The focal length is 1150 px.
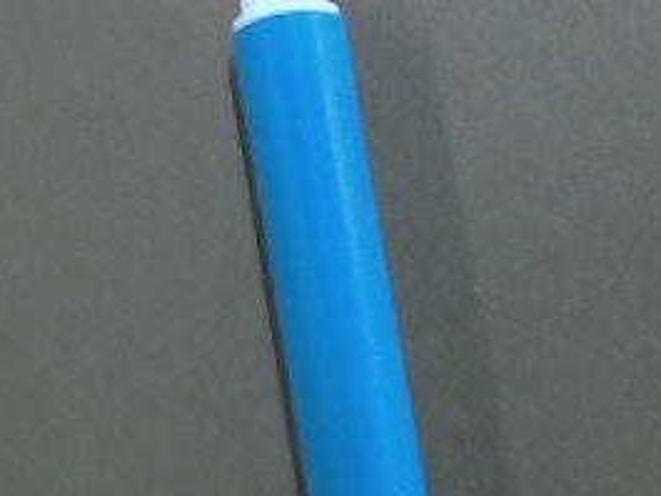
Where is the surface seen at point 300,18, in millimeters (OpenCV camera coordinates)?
(-4, -30, 149)

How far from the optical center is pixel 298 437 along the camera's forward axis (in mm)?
154

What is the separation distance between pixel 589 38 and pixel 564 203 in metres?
0.024

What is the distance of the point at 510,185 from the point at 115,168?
0.057 meters

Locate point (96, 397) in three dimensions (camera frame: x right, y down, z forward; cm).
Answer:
(-3.3, 2.1, 16.4)

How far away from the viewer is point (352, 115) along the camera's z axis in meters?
0.154

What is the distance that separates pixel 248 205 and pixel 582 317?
4.9 cm

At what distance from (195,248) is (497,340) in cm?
4.4

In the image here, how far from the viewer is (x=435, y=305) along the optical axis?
6.50 inches

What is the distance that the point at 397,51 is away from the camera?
0.167 meters

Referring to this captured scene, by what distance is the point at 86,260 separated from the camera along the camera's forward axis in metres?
0.165

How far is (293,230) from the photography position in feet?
0.493

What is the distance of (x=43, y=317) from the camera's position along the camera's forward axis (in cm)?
16.5

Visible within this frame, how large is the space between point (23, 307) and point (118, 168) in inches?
0.95

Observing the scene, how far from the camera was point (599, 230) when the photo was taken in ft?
0.542

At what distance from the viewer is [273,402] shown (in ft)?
0.540

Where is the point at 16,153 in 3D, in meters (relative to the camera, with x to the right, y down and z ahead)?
(-0.046, -0.014, 0.166)
